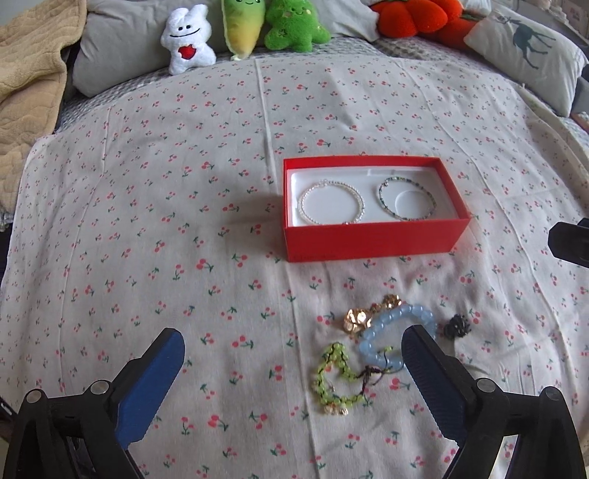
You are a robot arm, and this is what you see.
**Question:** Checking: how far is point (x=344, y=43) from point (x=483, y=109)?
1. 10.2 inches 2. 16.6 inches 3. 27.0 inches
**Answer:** 2.

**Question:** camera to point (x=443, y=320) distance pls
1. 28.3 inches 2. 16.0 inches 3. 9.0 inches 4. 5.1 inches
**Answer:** 3.

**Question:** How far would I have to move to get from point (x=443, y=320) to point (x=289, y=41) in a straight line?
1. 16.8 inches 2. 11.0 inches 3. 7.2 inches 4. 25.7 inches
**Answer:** 4.

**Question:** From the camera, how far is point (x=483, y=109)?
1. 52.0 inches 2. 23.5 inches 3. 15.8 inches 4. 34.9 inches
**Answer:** 3.

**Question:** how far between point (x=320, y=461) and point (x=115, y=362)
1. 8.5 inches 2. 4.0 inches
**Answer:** 1.

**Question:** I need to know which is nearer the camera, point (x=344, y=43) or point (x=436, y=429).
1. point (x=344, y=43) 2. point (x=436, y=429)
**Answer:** 2.

